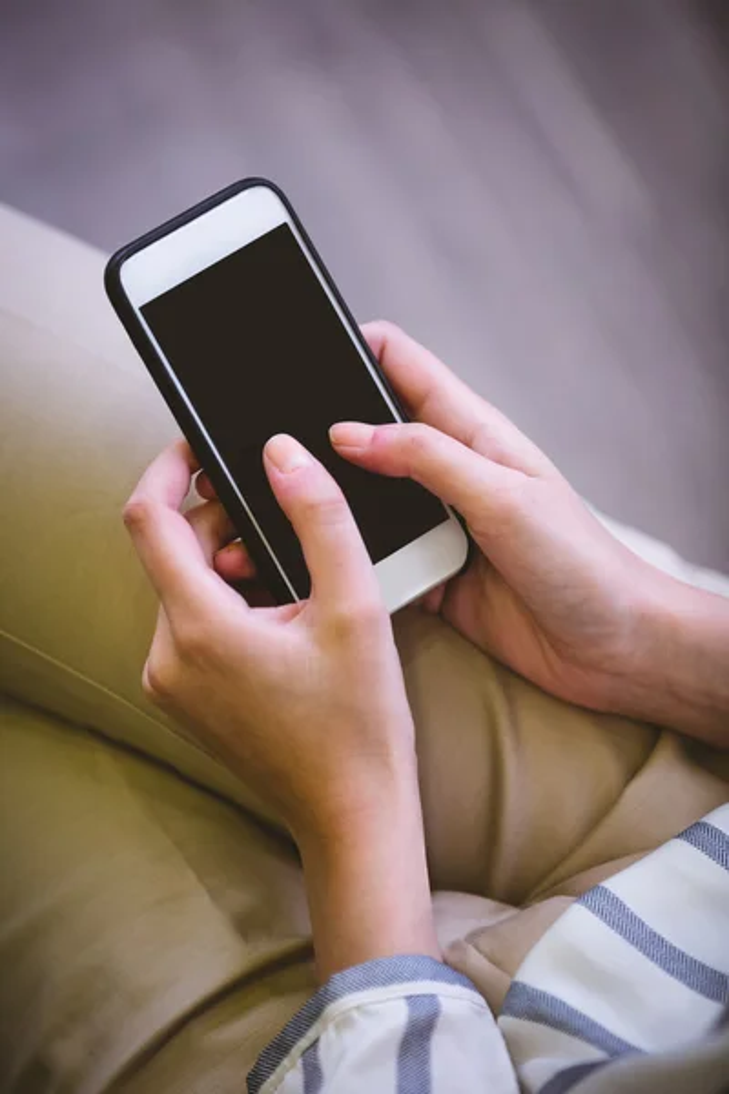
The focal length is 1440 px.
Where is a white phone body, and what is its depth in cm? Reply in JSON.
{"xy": [210, 250], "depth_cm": 43.9}
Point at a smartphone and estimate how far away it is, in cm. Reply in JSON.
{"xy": [274, 380], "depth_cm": 44.3}
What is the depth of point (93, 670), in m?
0.443
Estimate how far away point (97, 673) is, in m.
0.443
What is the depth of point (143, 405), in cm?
45.5
